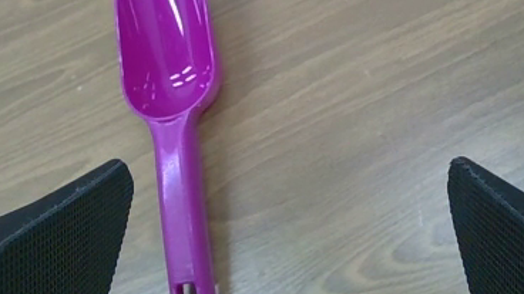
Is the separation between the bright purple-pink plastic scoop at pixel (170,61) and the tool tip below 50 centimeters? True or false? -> True
